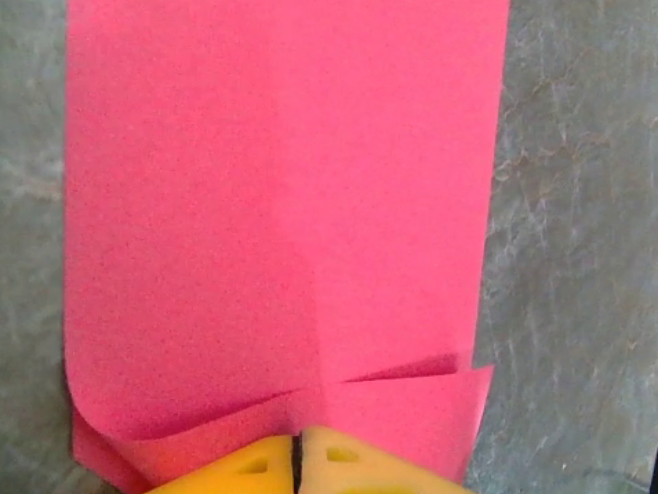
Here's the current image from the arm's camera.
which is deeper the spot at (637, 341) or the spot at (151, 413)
spot at (637, 341)
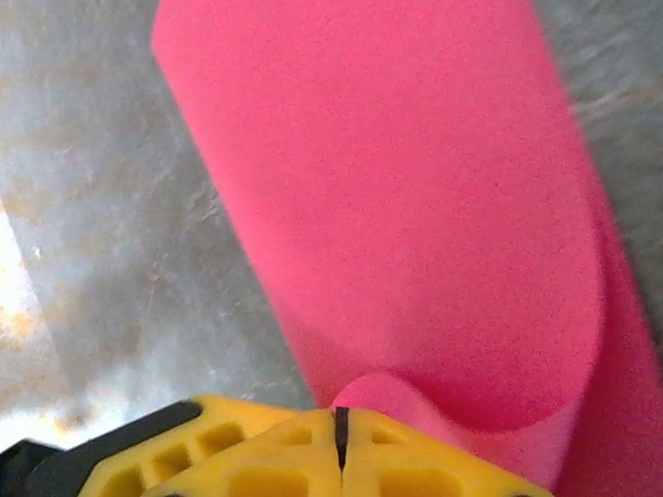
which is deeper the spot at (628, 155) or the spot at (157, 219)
spot at (157, 219)
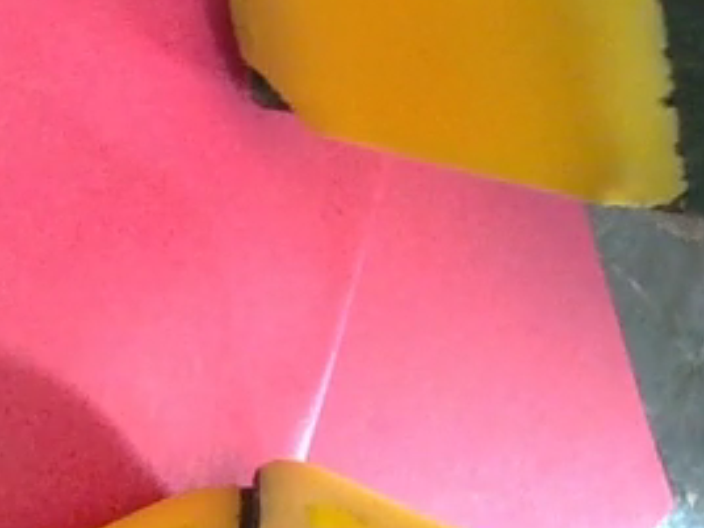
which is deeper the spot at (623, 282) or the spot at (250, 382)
spot at (623, 282)
